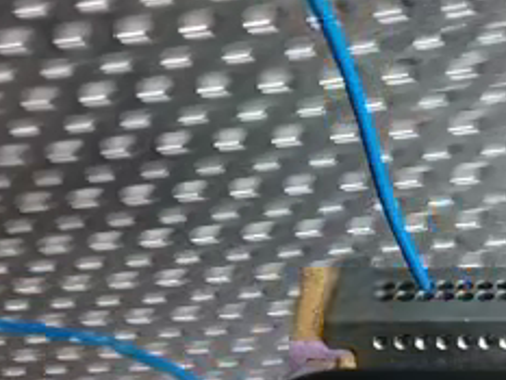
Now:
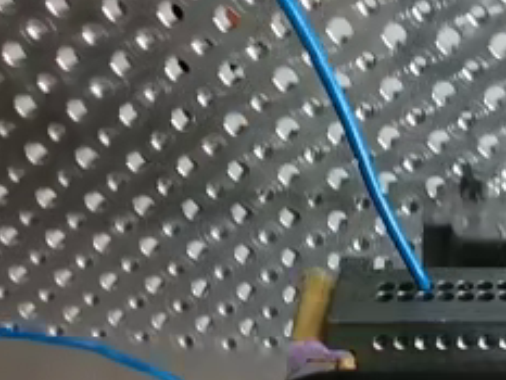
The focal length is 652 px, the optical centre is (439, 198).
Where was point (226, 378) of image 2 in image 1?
out of view
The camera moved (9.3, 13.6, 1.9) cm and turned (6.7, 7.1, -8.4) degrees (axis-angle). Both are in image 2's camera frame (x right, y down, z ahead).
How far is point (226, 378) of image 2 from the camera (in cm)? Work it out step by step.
In image 1: out of view, so can't triangulate
Estimated depth ≈ 31.5 cm
